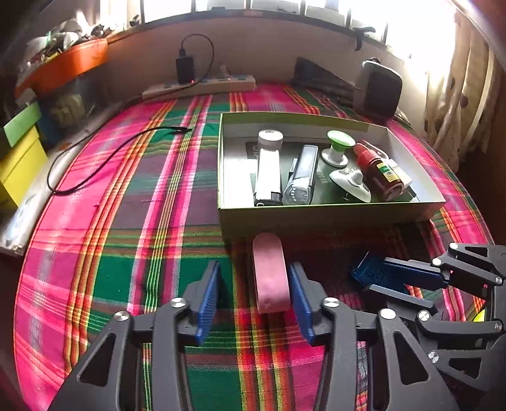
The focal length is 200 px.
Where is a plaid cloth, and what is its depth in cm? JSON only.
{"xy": [125, 243], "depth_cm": 13.4}
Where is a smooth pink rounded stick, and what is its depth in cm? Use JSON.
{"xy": [271, 280], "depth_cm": 10.1}
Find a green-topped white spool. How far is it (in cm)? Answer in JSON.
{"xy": [334, 156], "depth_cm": 20.0}
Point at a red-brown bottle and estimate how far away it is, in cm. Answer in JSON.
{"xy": [382, 179], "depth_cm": 15.9}
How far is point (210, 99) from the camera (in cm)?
33.0
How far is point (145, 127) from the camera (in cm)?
25.5
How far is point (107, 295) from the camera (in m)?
0.11
